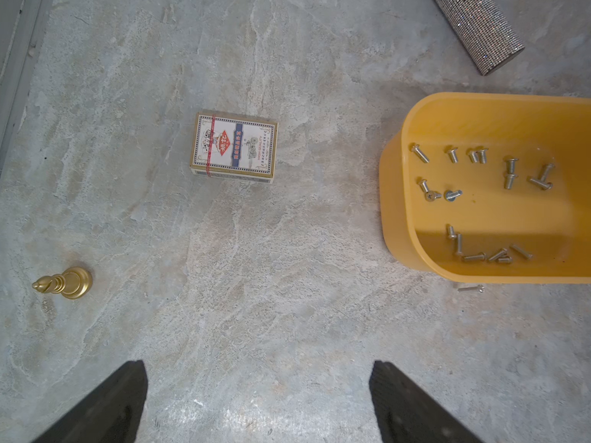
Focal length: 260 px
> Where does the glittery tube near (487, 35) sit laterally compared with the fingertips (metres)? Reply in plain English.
Taken left-right from the claw, the glittery tube near (487, 35) is located 0.255m right.
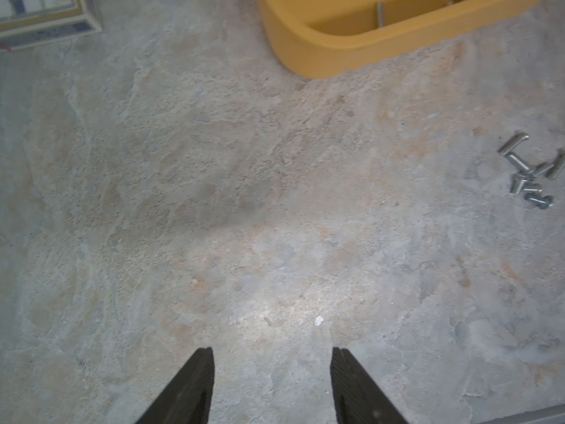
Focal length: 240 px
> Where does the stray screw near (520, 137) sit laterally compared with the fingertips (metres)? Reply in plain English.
Taken left-right from the claw, the stray screw near (520, 137) is located 0.201m right.
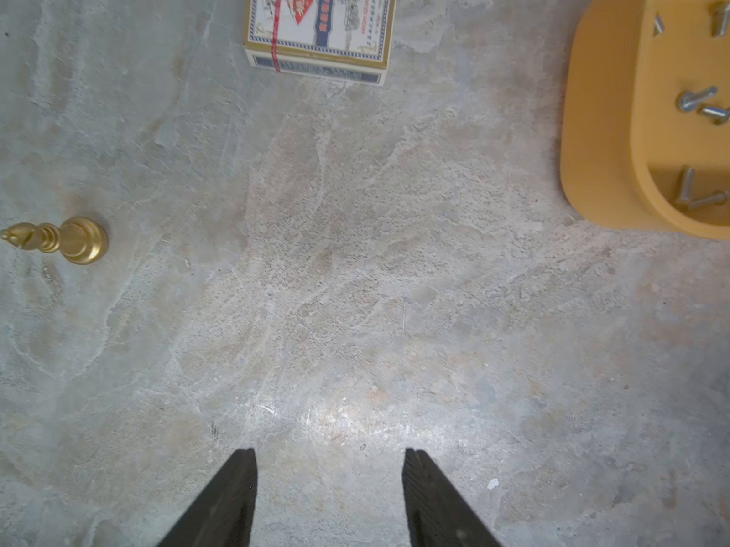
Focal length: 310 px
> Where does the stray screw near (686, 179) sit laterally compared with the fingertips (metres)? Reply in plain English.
Taken left-right from the claw, the stray screw near (686, 179) is located 0.232m right.
